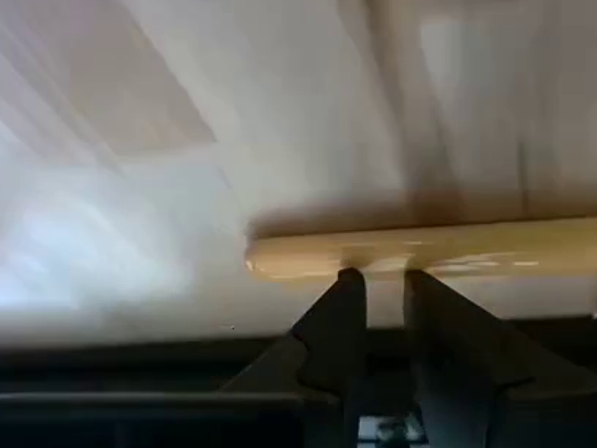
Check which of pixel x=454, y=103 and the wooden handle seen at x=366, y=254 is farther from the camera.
wooden handle seen at x=366, y=254

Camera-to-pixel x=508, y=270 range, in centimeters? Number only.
9.5

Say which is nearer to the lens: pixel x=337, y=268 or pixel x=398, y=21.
pixel x=398, y=21

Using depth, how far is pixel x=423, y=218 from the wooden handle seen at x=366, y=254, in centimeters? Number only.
1.5

